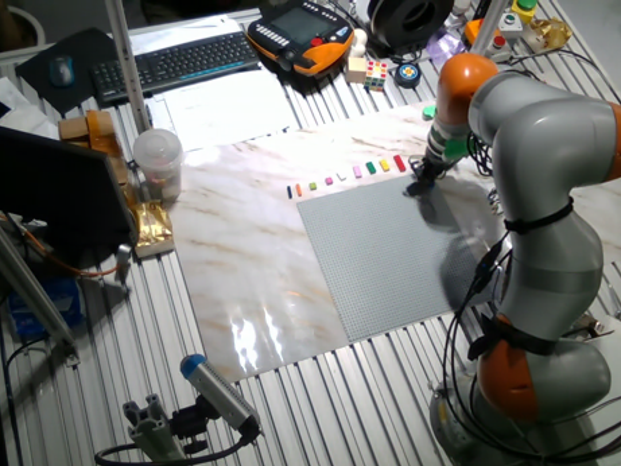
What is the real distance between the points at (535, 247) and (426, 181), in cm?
68.6
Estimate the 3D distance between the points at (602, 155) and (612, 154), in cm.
1.5
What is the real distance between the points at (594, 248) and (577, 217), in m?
0.06
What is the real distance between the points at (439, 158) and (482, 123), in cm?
38.7
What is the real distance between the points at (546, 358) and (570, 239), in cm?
19.2
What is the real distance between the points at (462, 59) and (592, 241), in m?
0.48
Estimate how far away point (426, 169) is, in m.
1.56
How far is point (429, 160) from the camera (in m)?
1.49
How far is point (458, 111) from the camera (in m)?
1.25
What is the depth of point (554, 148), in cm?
85.6
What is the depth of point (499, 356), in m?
0.97
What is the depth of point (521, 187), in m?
0.89
